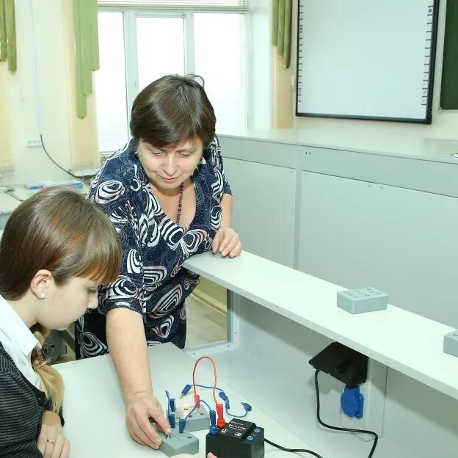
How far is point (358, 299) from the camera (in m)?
1.296
